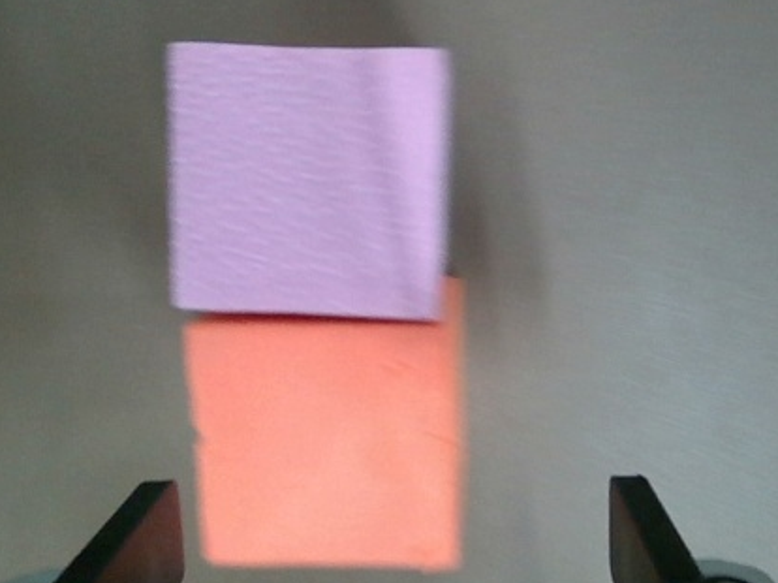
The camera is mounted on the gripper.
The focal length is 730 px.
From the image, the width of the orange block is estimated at 6 cm.
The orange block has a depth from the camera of 17 cm.
